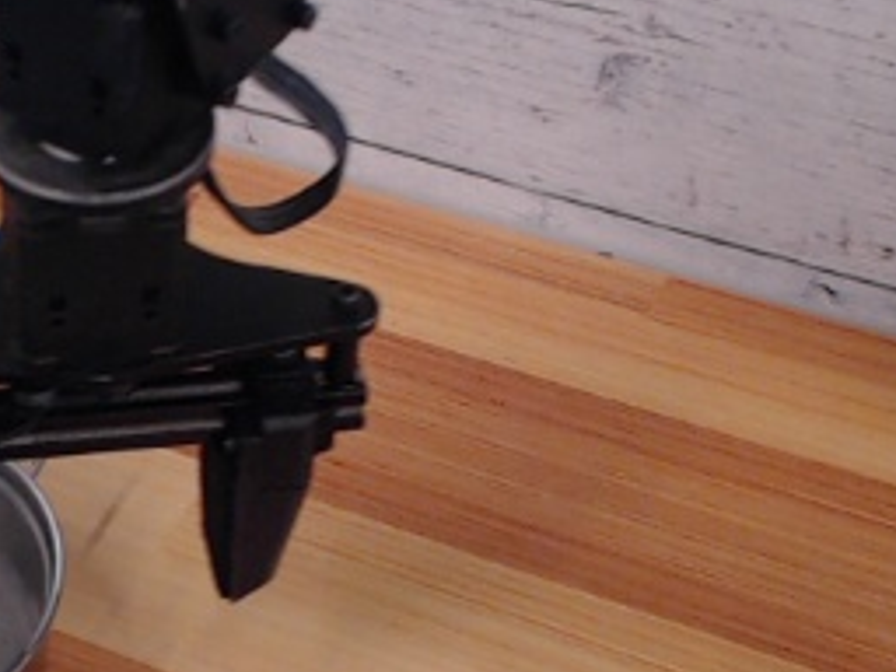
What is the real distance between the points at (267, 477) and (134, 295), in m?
0.051
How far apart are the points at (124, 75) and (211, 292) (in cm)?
7.1
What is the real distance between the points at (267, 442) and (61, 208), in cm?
7.2
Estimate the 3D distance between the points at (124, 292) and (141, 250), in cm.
0.9
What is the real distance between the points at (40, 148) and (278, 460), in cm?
8.2
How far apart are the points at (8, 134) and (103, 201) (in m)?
0.021
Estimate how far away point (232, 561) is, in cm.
41.5
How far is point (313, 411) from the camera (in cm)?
38.9
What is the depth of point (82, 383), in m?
0.374
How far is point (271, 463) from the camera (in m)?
0.395
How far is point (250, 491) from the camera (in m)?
0.399
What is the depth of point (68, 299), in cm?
36.2
